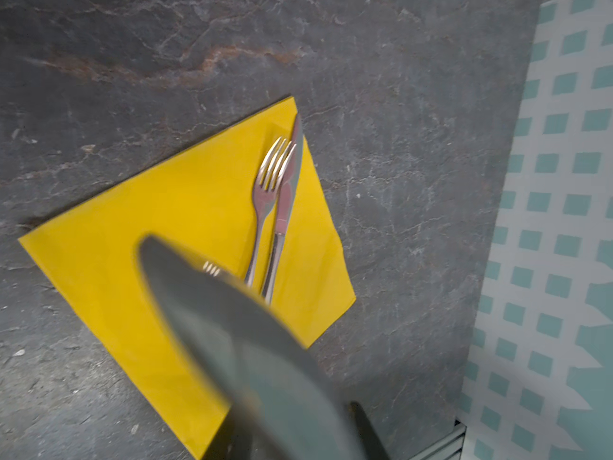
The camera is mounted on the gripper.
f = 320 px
Query: In this wrist-camera shot, is the paper napkin near (108, 270) to the right or the left of the fork near (263, 201)? Return JSON.
Result: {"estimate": "left"}
Query: Quick one: in the image, is the knife near (288, 182) down or up from the paper napkin near (108, 270)? Return JSON.
Result: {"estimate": "up"}
Query: If the knife near (288, 182) were picked up and set down at the paper napkin near (108, 270), which way would it have moved across the image: left or right? Return JSON.
Result: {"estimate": "left"}
